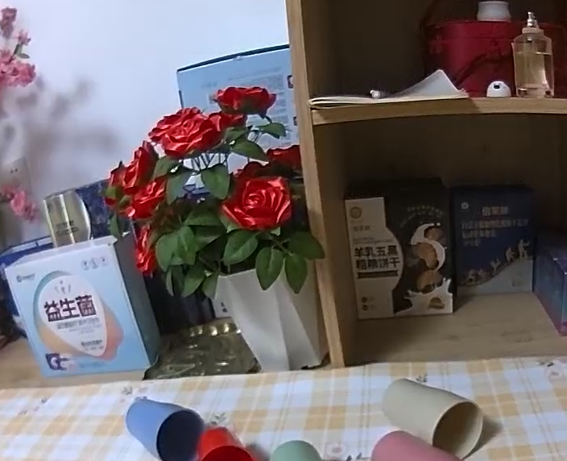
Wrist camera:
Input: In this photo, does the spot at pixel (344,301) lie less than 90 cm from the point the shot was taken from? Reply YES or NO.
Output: YES.
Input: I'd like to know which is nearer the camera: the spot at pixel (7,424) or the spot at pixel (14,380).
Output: The spot at pixel (7,424).
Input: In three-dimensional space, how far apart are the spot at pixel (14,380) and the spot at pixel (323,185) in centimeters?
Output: 78.6 cm.
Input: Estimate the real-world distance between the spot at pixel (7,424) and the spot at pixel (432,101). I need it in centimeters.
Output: 79.3 cm.
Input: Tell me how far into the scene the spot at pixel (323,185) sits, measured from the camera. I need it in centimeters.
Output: 64.3 cm.
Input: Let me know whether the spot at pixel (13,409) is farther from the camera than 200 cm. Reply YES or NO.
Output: NO.
